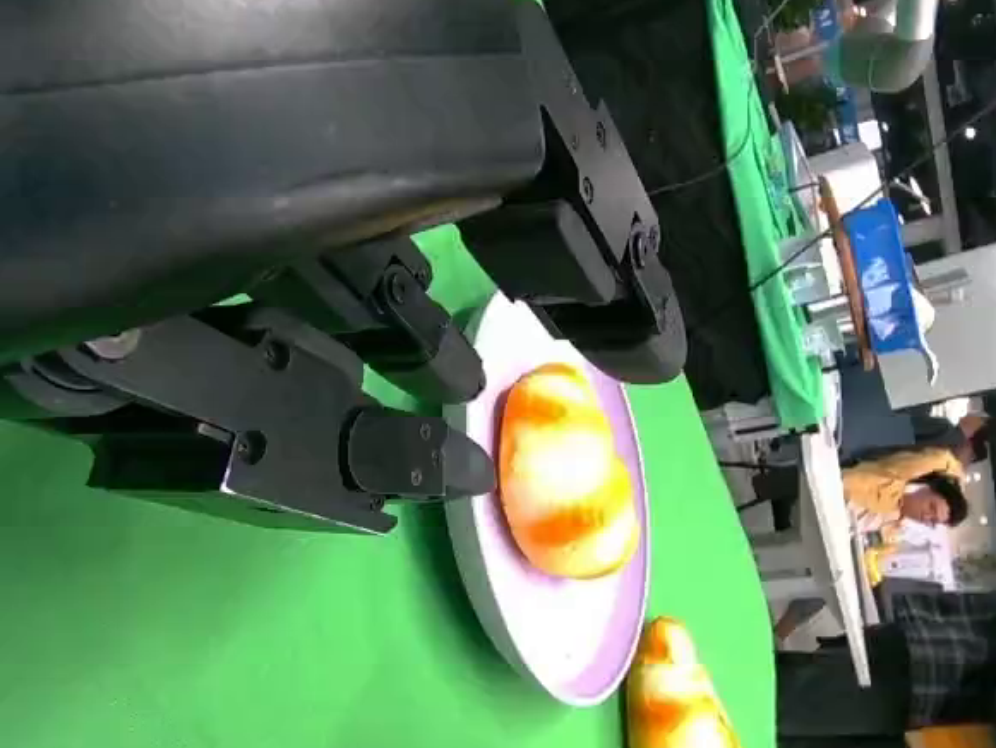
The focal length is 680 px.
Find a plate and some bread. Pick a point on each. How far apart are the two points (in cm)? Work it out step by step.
Plate: pixel (566, 632), depth ≈ 31.8 cm
Bread: pixel (566, 482), depth ≈ 28.0 cm
Gap in the image plane ≈ 7.8 cm
Depth gap = 31.8 - 28.0 = 3.8 cm
Total distance = sqrt(gap in the image plane^2 + depth gap^2) = sqrt(7.8^2 + 3.8^2) = 8.7 cm
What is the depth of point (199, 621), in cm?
15.9
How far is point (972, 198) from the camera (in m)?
5.12
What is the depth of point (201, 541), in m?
0.17
